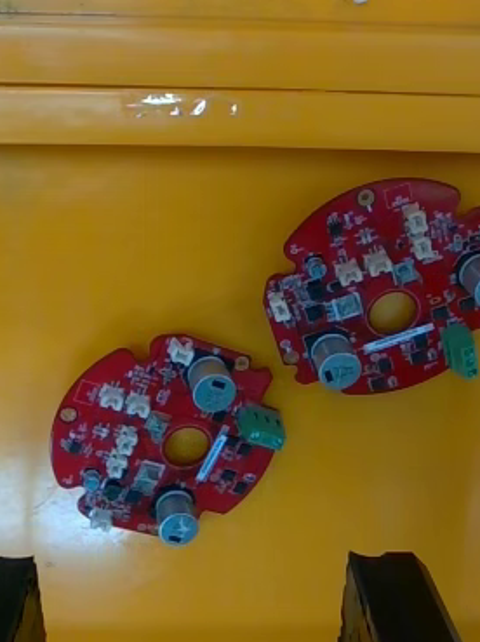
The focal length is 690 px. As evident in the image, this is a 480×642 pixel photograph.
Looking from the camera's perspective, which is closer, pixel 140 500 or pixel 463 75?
pixel 463 75

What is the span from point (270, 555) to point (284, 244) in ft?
0.478

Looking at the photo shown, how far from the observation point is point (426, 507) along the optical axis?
314 mm

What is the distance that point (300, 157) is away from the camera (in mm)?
248

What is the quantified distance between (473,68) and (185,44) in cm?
7.7

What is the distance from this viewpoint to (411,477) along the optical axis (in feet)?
1.009

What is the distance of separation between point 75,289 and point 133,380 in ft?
0.135

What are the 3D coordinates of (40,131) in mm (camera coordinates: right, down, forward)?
(-53, -50, 175)

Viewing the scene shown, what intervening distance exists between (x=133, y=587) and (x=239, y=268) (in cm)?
15.9

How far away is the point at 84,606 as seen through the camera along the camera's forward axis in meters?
0.321

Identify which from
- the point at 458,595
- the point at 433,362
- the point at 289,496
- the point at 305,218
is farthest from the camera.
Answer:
the point at 458,595

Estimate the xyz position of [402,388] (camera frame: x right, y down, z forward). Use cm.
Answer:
(6.5, 2.7, 28.5)

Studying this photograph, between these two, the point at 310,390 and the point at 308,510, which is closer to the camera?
the point at 310,390

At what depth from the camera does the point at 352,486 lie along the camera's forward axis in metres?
0.307

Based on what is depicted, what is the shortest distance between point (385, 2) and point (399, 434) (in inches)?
6.77

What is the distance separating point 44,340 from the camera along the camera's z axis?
26.8cm

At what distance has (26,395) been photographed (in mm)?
277

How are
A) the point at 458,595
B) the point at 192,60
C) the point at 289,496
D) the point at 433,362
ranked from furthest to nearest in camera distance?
the point at 458,595 → the point at 289,496 → the point at 433,362 → the point at 192,60

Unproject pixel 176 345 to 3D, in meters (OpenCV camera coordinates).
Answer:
(-0.024, 0.009, 0.260)

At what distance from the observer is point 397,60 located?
0.580 ft

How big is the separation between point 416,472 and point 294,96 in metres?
0.189

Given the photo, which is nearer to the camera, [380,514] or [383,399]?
[383,399]

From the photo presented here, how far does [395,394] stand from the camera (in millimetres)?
290
